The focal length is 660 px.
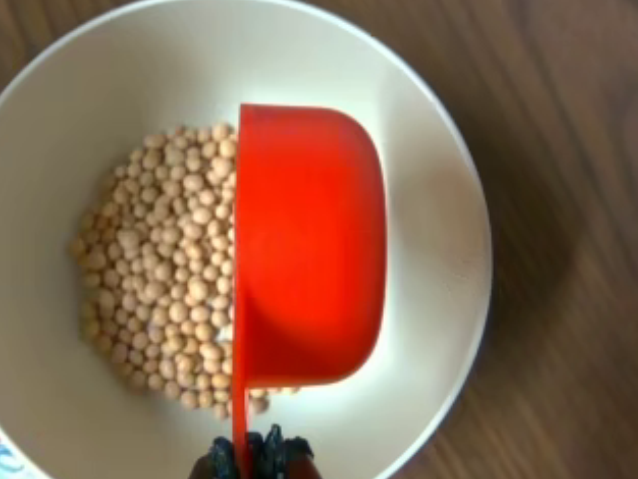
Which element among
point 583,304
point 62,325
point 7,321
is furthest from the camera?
point 583,304

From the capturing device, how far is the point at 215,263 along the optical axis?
25.4cm

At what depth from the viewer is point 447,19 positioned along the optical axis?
0.327 metres

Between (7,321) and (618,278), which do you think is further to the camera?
(618,278)

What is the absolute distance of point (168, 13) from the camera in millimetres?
212

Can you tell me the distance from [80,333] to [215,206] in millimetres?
72

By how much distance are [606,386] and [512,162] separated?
107mm

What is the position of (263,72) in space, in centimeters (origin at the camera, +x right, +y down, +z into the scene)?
(-2.1, -6.1, 24.3)

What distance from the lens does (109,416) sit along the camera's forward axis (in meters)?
0.227

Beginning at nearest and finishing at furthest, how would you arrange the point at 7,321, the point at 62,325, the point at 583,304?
the point at 7,321 → the point at 62,325 → the point at 583,304

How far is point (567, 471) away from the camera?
0.974 feet

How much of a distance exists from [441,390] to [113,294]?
0.127m

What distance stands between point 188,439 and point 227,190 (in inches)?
3.75

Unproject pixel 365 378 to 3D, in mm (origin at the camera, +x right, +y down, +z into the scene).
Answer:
(16, 50, 240)

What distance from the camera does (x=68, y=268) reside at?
24.6cm

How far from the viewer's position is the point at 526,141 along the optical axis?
32.0cm

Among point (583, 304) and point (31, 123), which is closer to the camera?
point (31, 123)

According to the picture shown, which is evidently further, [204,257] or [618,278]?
[618,278]

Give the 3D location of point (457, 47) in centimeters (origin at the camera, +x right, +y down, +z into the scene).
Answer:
(6.3, -8.9, 32.5)

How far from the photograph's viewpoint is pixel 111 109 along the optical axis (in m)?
0.235

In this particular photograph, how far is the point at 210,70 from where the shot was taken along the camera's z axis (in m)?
0.241

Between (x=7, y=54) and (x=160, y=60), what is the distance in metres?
0.126

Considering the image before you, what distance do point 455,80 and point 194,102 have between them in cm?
13.2
